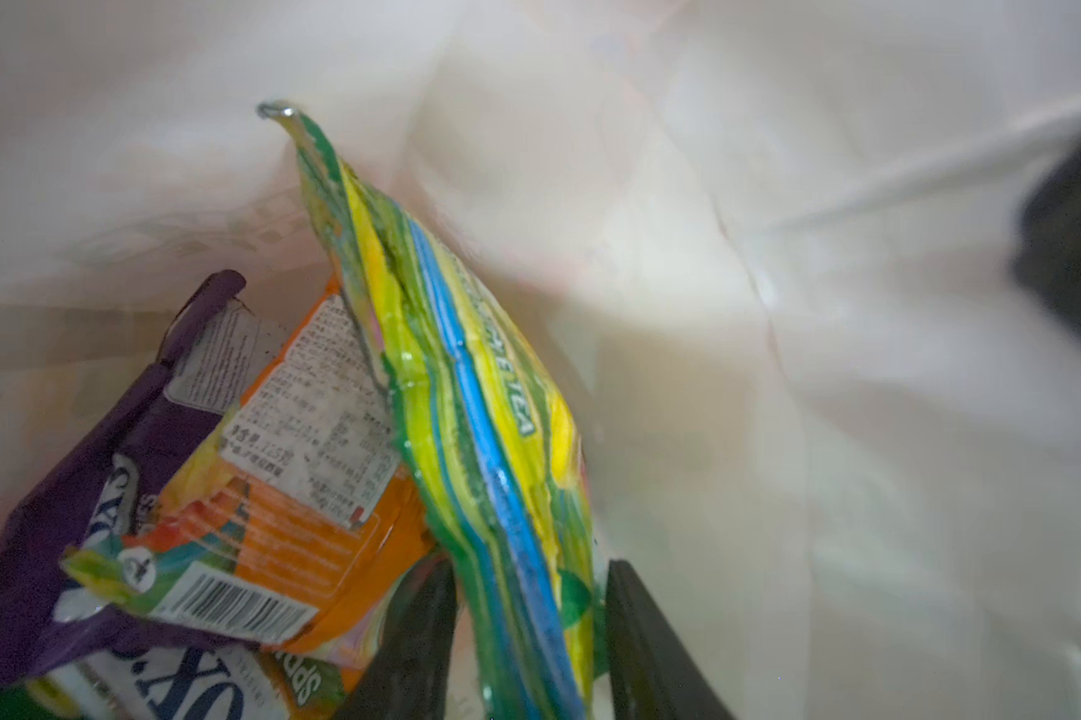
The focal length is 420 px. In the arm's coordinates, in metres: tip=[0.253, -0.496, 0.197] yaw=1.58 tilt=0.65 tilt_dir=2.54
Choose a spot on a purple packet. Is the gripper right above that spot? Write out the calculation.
Purple packet: pixel (43, 523)
Going straight down, the gripper lands at: (525, 588)
Error right in the picture ≈ -0.113 m
Error up in the picture ≈ 0.007 m
Picture right, in the arm's axes = (cos(yaw), sin(yaw)) = (cos(1.58), sin(1.58)) = (-0.009, 1.000)
Picture up, in the arm's axes = (-sin(yaw), cos(yaw)) = (-1.000, -0.009)
Move = error right · picture right + error up · picture up = -0.113 · (-0.009, 1.000) + 0.007 · (-1.000, -0.009) = (-0.006, -0.113) m
Goal = tip + move = (0.253, -0.496) + (-0.006, -0.113) = (0.247, -0.609) m
Length of the move = √((-0.006)² + (-0.113)²) = 0.113 m
Lined up (within 0.02 m)? 0.113 ≥ 0.02, so no
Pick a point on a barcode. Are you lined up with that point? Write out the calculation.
Barcode: pixel (236, 603)
Going straight down, the gripper lands at: (525, 588)
Error right in the picture ≈ -0.063 m
Error up in the picture ≈ -0.012 m
Picture right, in the arm's axes = (cos(yaw), sin(yaw)) = (cos(1.58), sin(1.58)) = (-0.009, 1.000)
Picture up, in the arm's axes = (-sin(yaw), cos(yaw)) = (-1.000, -0.009)
Move = error right · picture right + error up · picture up = -0.063 · (-0.009, 1.000) + (-0.012) · (-1.000, -0.009) = (0.013, -0.063) m
Goal = tip + move = (0.253, -0.496) + (0.013, -0.063) = (0.266, -0.559) m
Length of the move = √(0.013² + (-0.063)²) = 0.064 m
Lined up (within 0.02 m)? 0.064 ≥ 0.02, so no
